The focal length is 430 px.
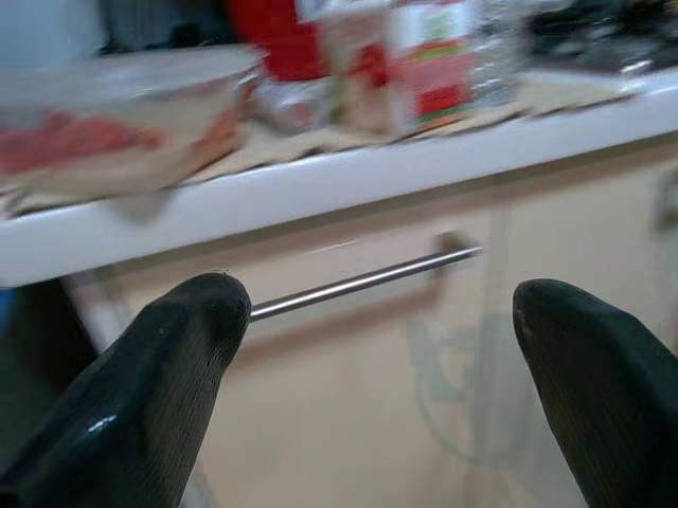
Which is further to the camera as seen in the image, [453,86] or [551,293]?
[453,86]

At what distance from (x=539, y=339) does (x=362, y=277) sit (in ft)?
0.807

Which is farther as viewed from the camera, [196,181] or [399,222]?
[399,222]

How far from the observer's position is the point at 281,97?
1.077 feet

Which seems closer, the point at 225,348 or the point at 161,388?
the point at 161,388

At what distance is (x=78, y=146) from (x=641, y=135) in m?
0.447

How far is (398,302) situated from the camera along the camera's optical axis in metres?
0.390

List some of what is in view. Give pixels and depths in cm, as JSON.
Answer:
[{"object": "tub", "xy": [106, 138], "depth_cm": 24.0}]

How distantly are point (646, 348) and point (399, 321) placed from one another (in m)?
0.338

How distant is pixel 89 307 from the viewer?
28.6 cm

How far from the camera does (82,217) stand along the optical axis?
248 mm

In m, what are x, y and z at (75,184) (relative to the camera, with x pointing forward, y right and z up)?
(0.235, -0.145, 0.041)

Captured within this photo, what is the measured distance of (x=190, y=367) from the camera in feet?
0.240

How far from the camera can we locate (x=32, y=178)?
0.233 metres

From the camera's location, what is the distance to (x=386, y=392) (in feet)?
1.460

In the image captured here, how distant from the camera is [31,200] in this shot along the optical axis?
0.243 meters

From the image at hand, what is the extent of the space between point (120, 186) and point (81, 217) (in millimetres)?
28

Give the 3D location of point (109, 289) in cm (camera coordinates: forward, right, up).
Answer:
(28.5, -15.3, -2.0)
